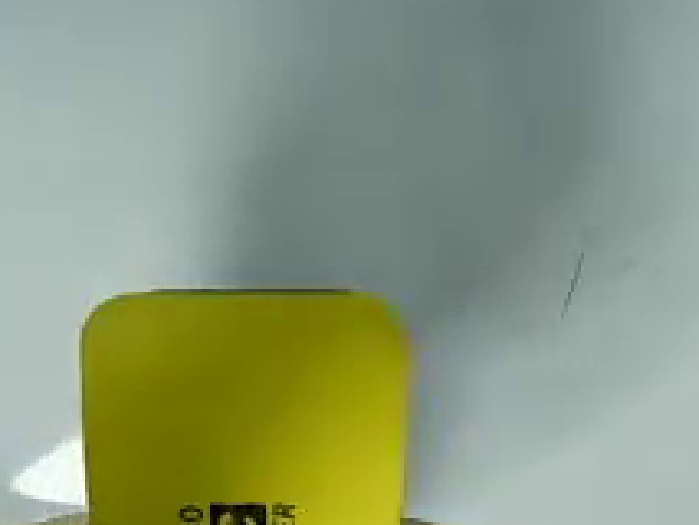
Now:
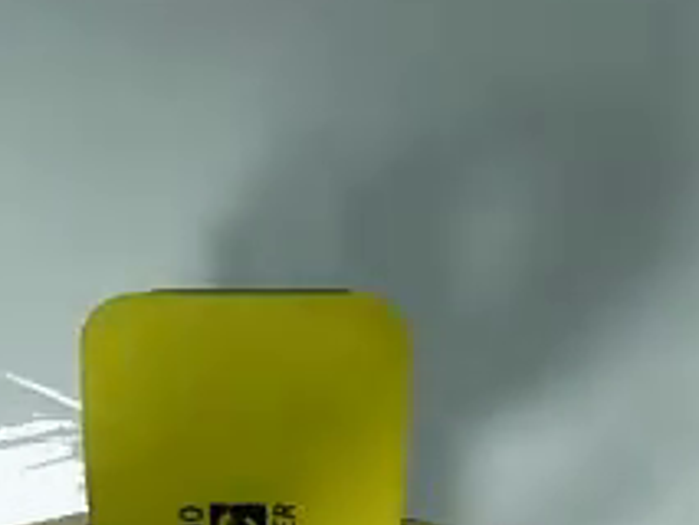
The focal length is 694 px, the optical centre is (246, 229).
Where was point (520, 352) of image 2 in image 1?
out of view
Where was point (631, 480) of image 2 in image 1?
out of view
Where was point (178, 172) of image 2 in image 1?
out of view
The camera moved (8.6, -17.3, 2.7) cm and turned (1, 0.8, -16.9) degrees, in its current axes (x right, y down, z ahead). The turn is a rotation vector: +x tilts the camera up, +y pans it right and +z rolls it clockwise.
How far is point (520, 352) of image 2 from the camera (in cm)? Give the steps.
In image 1: out of view, so can't triangulate
Estimated depth: about 15.2 cm
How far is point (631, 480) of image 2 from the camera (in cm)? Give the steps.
In image 1: out of view, so can't triangulate
Estimated depth: about 15.0 cm
